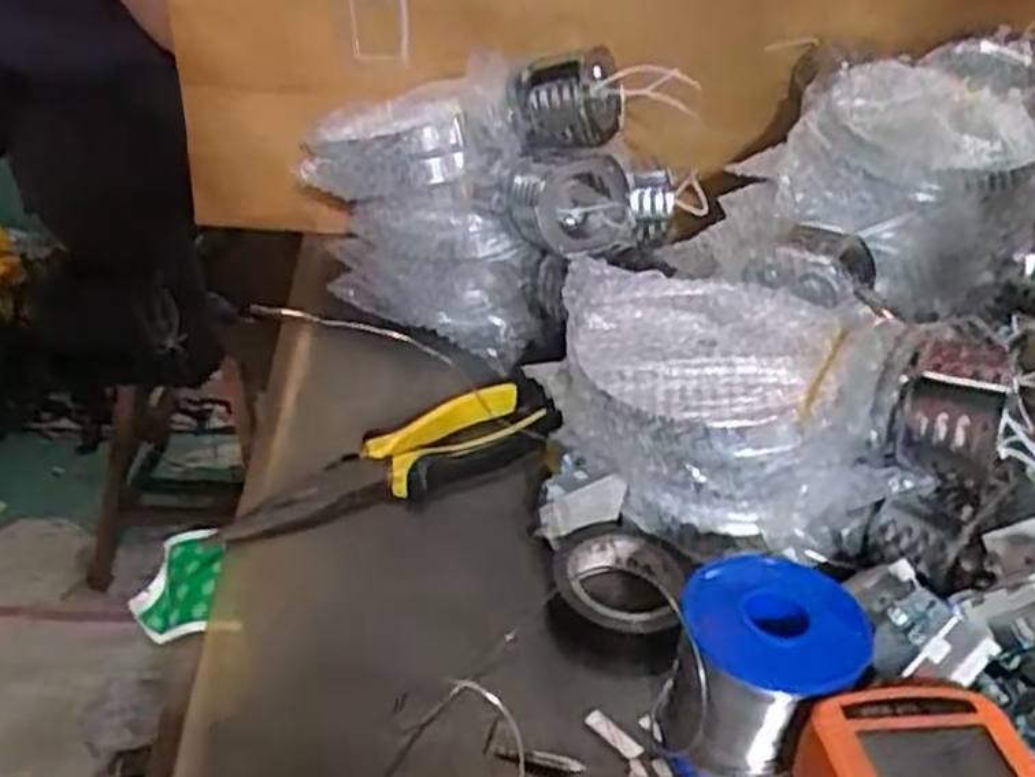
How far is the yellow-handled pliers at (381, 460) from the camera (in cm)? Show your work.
Opposite edges: (217, 540), (553, 401)
True span parallel to the image plane ≈ 17.9 cm
Span in pixels = √((553 − 217)² + (540 − 401)²) = 364 px
Focal length ≈ 1000 px
Distance from the camera = focal length × true span / span in pixels = 1000 × 17.9 / 364 = 49.2 cm
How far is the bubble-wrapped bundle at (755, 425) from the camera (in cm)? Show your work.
Opposite edges: (562, 404), (895, 404)
True span parallel to the image plane ≈ 14.9 cm
Span in pixels = 895 − 562 = 333 px
Distance from the camera = focal length × true span / span in pixels = 1000 × 14.9 / 333 = 44.7 cm
